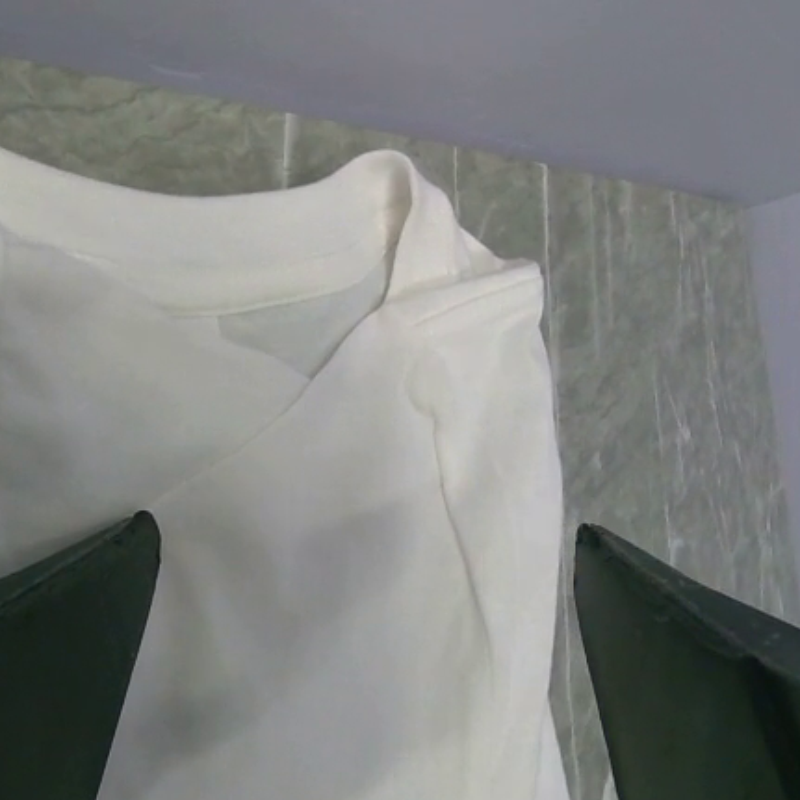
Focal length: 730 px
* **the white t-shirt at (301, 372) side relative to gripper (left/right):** Left
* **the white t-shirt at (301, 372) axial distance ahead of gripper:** 0.06 meters
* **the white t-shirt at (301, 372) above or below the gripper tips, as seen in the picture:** Above
